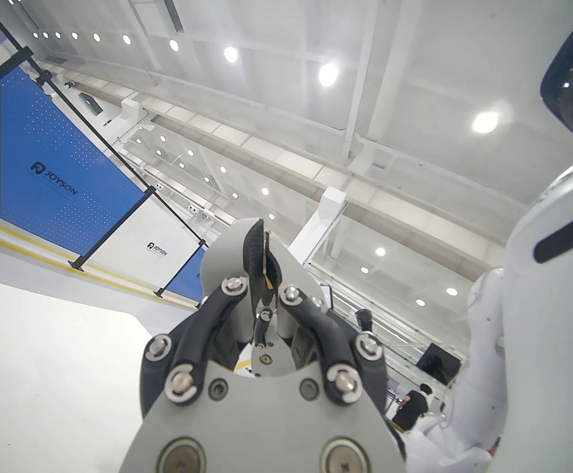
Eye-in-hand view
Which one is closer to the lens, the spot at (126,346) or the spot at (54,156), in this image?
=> The spot at (126,346) is the nearer one.
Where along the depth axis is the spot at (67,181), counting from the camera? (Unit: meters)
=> 1.70 meters from the camera.
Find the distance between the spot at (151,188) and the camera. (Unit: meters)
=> About 2.40 meters from the camera.
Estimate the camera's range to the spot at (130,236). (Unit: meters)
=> Depth: 2.48 meters.
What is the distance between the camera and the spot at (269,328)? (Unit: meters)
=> Looks like 0.18 meters.
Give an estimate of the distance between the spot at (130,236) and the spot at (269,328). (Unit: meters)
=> Somewhere around 2.83 meters.
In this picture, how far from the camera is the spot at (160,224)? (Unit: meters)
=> 2.75 meters from the camera.
